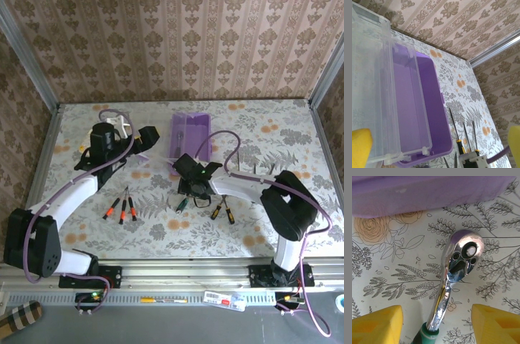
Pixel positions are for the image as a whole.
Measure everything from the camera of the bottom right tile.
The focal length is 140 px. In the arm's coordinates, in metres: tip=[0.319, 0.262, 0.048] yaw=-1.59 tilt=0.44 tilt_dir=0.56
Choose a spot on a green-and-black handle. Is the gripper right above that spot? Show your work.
Green-and-black handle: at (425, 335)
Going straight down, the gripper lands at: (442, 301)
Gap right in the picture ≈ -0.014 m
Gap up in the picture ≈ -0.028 m
Picture right, in the arm's axes = (cos(yaw), sin(yaw)) = (cos(-1.59), sin(-1.59)) = (-0.019, -1.000)
Picture up, in the arm's axes = (-sin(yaw), cos(yaw)) = (1.000, -0.019)
Move = gap right · picture right + gap up · picture up = -0.014 · (-0.019, -1.000) + (-0.028) · (1.000, -0.019) = (-0.028, 0.015) m
Goal = tip + move = (0.319, 0.262) + (-0.028, 0.015) = (0.291, 0.277) m
Distance to move = √((-0.028)² + 0.015²) = 0.032 m
Lined up (within 0.02 m)? 0.032 ≥ 0.02, so no
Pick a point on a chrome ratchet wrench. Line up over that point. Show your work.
Chrome ratchet wrench: at (462, 255)
Going straight down, the gripper lands at: (442, 301)
Gap right in the picture ≈ 0.015 m
Gap up in the picture ≈ 0.038 m
Picture right, in the arm's axes = (cos(yaw), sin(yaw)) = (cos(-1.59), sin(-1.59)) = (-0.019, -1.000)
Picture up, in the arm's axes = (-sin(yaw), cos(yaw)) = (1.000, -0.019)
Move = gap right · picture right + gap up · picture up = 0.015 · (-0.019, -1.000) + 0.038 · (1.000, -0.019) = (0.038, -0.016) m
Goal = tip + move = (0.319, 0.262) + (0.038, -0.016) = (0.357, 0.246) m
Distance to move = √(0.038² + (-0.016)²) = 0.041 m
Lined up before moving (within 0.02 m)? 0.041 ≥ 0.02, so no
